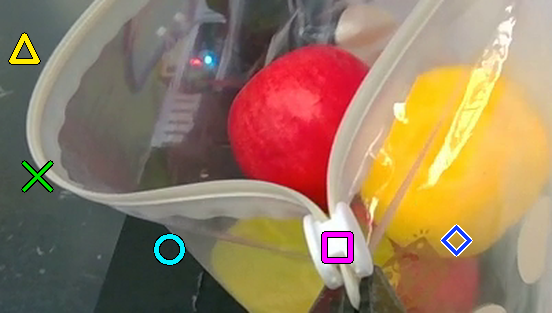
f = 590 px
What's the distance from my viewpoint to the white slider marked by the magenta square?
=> 12.2 cm.
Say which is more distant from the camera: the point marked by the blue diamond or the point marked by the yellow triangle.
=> The point marked by the yellow triangle.
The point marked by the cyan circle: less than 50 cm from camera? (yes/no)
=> Yes.
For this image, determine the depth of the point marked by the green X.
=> 47.7 cm.
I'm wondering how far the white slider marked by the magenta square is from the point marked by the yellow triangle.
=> 52.2 cm.
